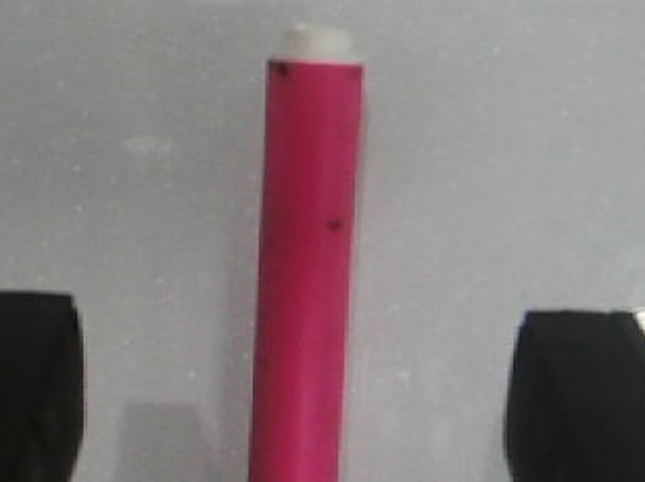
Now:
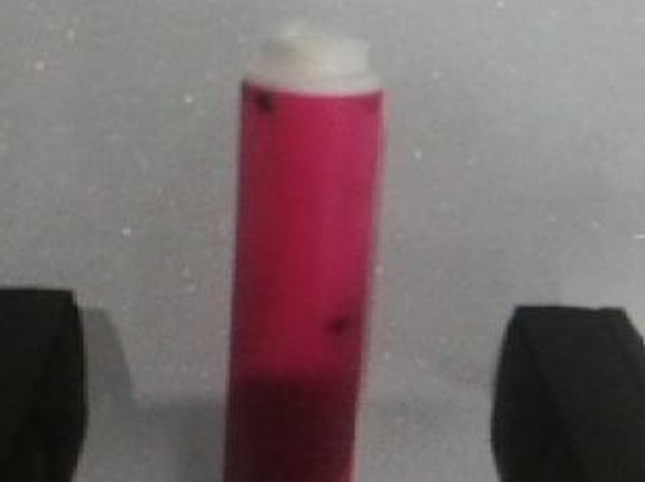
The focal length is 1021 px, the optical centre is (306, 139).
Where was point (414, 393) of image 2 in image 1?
[388, 289]
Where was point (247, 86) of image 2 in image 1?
[271, 61]
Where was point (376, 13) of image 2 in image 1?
[358, 20]
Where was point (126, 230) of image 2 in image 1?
[186, 172]
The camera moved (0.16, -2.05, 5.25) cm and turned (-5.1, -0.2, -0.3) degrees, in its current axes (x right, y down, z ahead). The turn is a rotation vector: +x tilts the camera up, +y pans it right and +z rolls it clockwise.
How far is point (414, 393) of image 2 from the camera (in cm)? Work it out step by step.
Match in image 1: (388, 289)
Lens distortion: small
Without the rotation = (388, 289) rotated by (5.1, 0.2, 0.3) degrees = (390, 198)
Parallax in y = 198 - 393 = -195 px
Pixels from centre = 198 - 139 = 59 px
Depth = (focal length * move down - pixels from centre * move ahead) / parallax = (1021 * (-2.05) - 59 * 5.25) / (-195) = (-2093.05 - 309.75) / (-195) = -2402.8 / (-195) = 12.3 cm
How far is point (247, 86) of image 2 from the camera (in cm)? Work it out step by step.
Match in image 1: (271, 61)
Lens distortion: small
Without the rotation = (271, 61) rotated by (5.1, 0.2, 0.3) degrees = (275, -31)
Parallax in y = -31 - 86 = -117 px
Pixels from centre = -31 - 139 = -170 px
Depth = (focal length * move down - pixels from centre * move ahead) / parallax = (1021 * (-2.05) - (-170) * 5.25) / (-117) = (-2093.05 - (-892.5)) / (-117) = -1200.55 / (-117) = 10.3 cm
